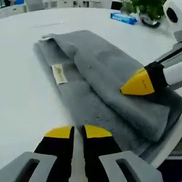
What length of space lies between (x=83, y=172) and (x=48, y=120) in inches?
3.05

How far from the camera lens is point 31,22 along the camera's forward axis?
0.430 m

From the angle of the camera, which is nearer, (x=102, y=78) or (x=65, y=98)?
(x=65, y=98)

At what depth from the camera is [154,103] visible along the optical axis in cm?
14.8

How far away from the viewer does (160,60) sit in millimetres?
141

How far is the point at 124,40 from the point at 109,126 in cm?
31.5

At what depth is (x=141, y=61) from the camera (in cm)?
26.8

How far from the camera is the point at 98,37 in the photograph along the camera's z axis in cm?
29.6

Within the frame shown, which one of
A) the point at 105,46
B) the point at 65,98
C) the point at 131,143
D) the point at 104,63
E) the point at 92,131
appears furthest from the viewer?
the point at 105,46

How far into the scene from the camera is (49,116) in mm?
139

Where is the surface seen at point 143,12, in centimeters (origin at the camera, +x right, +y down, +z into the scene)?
(37.1, -49.4, 55.6)

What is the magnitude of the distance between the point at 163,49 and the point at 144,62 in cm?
20.7

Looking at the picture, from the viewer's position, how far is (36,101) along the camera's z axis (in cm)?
15.0

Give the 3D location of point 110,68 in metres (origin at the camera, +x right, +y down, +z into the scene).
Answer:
(0.036, -0.040, 0.201)

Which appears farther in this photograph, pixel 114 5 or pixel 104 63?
pixel 114 5

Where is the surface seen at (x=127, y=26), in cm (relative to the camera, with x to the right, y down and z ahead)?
(20.4, -32.7, 50.8)

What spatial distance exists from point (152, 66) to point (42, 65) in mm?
195

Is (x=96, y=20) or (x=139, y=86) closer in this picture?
(x=139, y=86)

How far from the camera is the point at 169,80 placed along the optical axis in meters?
0.107

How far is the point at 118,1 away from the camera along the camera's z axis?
1.218 m

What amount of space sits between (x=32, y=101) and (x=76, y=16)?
0.589 metres

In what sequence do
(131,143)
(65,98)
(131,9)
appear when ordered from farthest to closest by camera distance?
(131,9)
(65,98)
(131,143)

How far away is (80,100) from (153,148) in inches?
4.74
